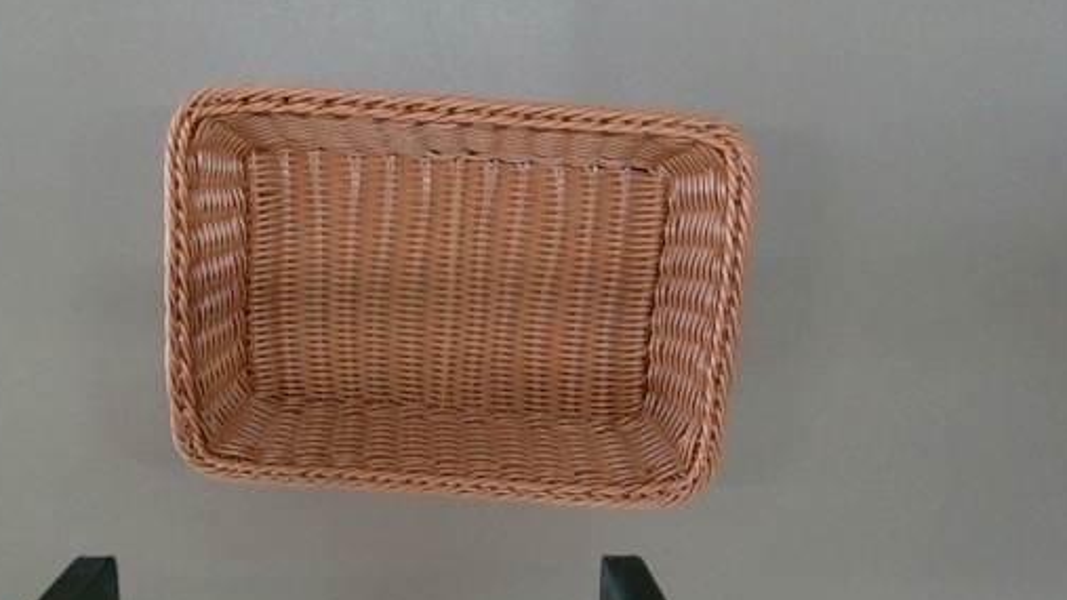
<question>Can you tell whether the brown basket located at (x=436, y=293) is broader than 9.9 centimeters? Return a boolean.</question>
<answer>True</answer>
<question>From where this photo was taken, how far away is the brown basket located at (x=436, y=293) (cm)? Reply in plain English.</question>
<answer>From the viewpoint of this photo, the brown basket located at (x=436, y=293) is 54.4 centimeters away.</answer>
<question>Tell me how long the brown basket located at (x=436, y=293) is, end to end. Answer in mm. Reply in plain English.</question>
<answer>The estimate for the length of the brown basket located at (x=436, y=293) is 340 millimeters.</answer>
